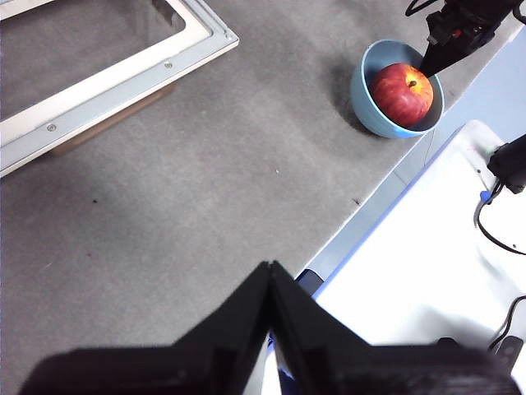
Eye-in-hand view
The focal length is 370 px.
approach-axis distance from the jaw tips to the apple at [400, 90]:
323 millimeters.
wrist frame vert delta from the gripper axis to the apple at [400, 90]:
37 millimeters up.
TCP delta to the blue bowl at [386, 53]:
146 millimeters right, then 78 millimeters up, then 384 millimeters forward.
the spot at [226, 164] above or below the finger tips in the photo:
Above.
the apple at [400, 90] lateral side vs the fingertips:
Right.
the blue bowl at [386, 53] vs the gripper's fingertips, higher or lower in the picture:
Higher.
